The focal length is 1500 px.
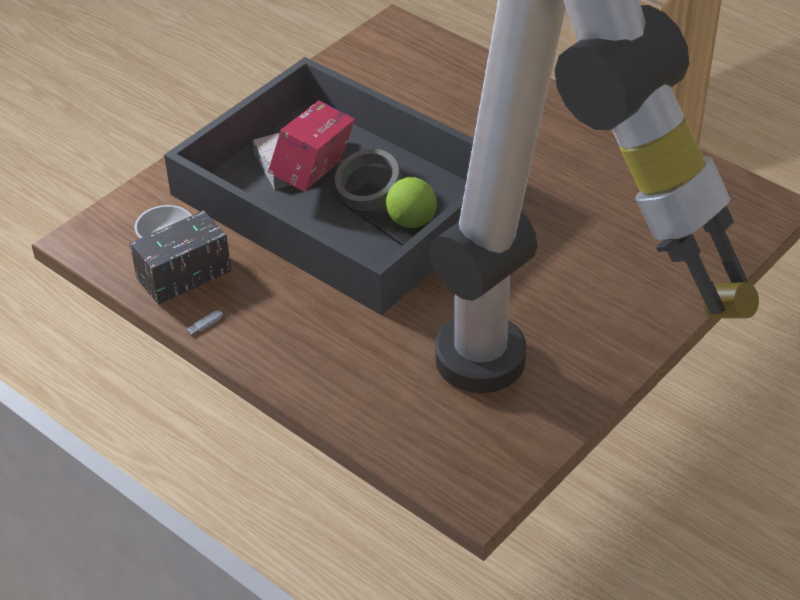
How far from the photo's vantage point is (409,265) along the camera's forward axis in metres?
2.000

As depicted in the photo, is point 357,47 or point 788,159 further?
point 788,159

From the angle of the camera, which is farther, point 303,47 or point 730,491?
point 303,47

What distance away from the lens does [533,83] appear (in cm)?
155.2

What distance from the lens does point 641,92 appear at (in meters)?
1.409

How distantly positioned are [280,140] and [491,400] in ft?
1.604

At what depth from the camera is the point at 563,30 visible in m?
3.901

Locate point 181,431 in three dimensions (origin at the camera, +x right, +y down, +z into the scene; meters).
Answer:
(-0.430, 0.258, 2.952)

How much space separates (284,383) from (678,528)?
1.118 meters

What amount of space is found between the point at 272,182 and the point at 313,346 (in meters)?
0.327

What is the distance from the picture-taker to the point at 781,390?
3.000m

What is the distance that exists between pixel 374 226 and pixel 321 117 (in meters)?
0.175

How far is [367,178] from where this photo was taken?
219.9 centimetres

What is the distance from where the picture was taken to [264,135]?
2.276 meters

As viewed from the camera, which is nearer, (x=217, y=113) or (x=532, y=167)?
(x=532, y=167)

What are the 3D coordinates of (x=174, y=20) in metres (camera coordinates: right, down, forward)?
(-0.596, -0.738, 3.967)

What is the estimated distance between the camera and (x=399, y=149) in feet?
7.368
